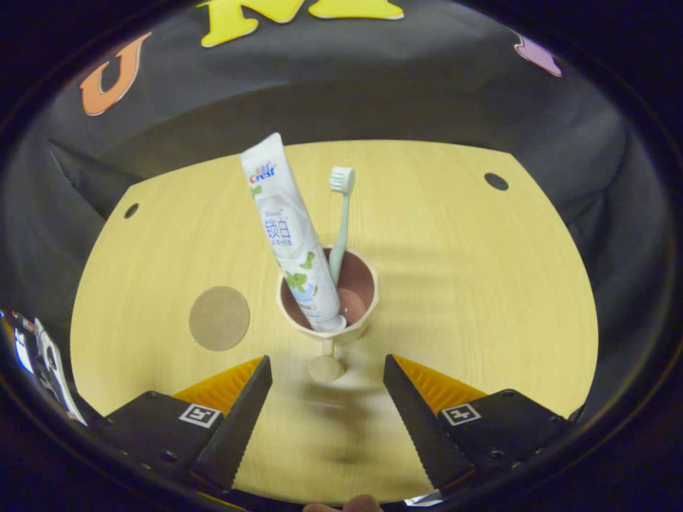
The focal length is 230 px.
closer one? pixel [410, 363] / pixel [424, 188]

Pixel [410, 363]

How far off is pixel [188, 350] from pixel [420, 338], in millimeters? No need to be exact.

Roughly 282 mm

What is the distance between pixel [141, 286] and pixel [292, 310], measured point to point, in millimeters? No need to be exact.

Roughly 310 mm

Check whether the distance from the camera to pixel [292, 310] exceeds 100 mm.

Yes

Checking: how far is pixel [420, 338] from my camera right now, in millimeters? No need to be exact.

Roughly 223 mm

Depth reading at pixel [245, 268], in millimeters? No need to be exact.

Roughly 276 mm

Distance from camera: which is greater, pixel [188, 350] or pixel [141, 286]?

Pixel [141, 286]

